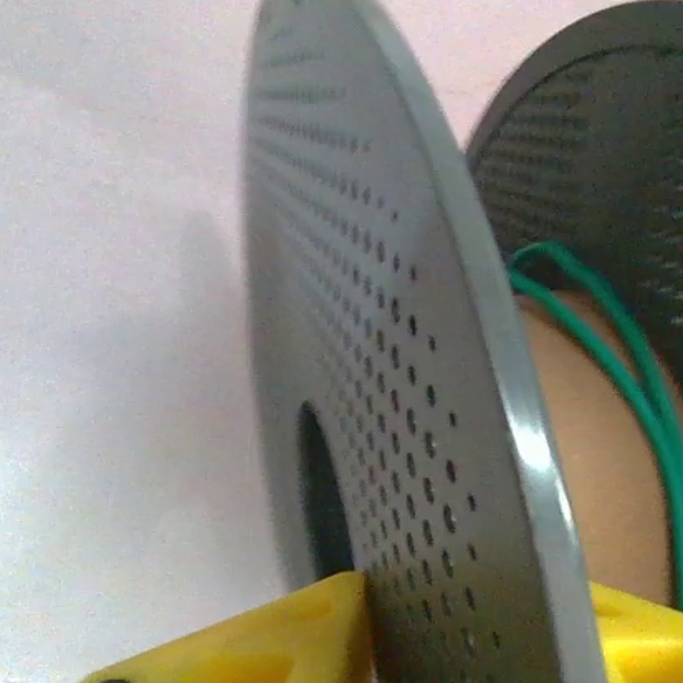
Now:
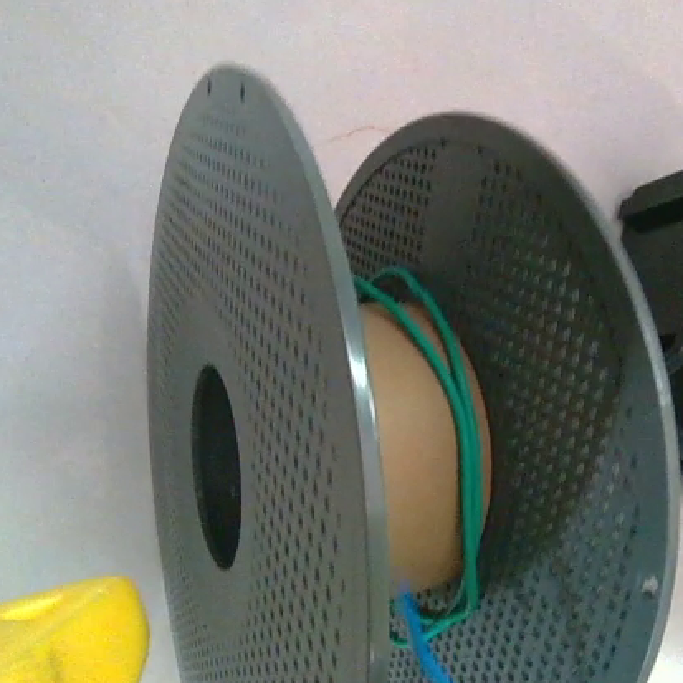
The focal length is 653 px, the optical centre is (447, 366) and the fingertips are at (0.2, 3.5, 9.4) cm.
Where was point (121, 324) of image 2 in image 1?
[220, 316]
